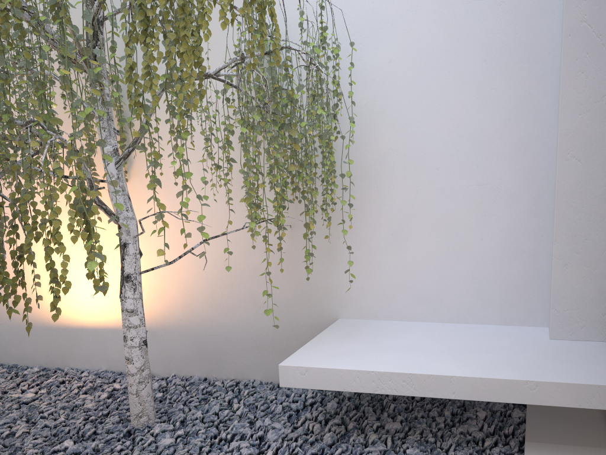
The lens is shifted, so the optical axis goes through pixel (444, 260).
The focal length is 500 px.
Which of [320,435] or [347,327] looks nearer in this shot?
[320,435]

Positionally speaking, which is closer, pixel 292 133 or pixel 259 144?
pixel 259 144

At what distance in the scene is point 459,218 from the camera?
2.59 meters

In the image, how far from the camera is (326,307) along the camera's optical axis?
2.82m

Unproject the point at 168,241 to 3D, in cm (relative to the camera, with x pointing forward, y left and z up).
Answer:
(294, 162, 12)

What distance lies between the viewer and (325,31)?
2.20 metres

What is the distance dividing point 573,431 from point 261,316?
1.84 metres

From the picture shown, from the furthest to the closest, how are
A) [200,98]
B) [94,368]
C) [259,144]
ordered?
[94,368]
[259,144]
[200,98]

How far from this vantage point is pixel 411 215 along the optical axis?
8.66 feet

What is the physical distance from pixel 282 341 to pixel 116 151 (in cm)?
129

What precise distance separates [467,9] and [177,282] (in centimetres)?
222

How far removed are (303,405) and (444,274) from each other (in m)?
1.03

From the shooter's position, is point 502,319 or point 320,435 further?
point 502,319

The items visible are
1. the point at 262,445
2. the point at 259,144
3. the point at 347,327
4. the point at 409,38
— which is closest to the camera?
the point at 259,144

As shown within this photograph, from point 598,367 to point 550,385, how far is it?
0.87 ft

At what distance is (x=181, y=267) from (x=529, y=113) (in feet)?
7.10

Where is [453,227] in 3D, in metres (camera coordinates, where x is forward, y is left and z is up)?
(2.61, -0.05, 0.17)

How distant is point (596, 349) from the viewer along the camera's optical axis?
228 cm

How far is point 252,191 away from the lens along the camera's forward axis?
73.2 inches

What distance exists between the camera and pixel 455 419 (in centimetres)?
248

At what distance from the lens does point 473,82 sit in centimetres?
246

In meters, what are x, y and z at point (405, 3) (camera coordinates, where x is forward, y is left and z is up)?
(2.45, 0.21, 1.27)

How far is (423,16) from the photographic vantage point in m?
2.45
